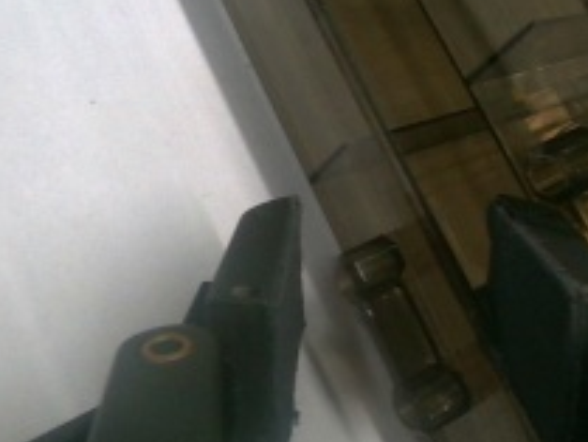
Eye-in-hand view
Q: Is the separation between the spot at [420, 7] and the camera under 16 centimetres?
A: Yep.
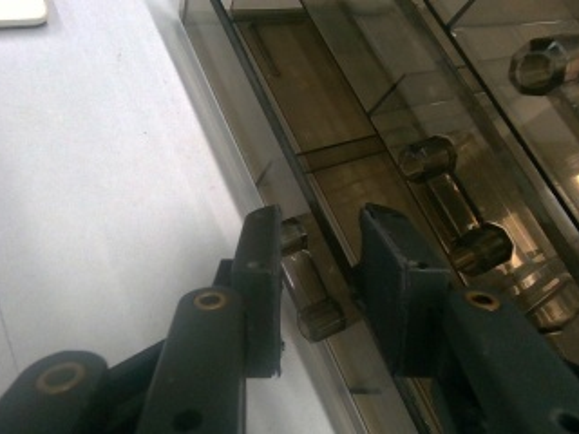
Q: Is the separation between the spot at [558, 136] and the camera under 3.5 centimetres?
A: Nope.
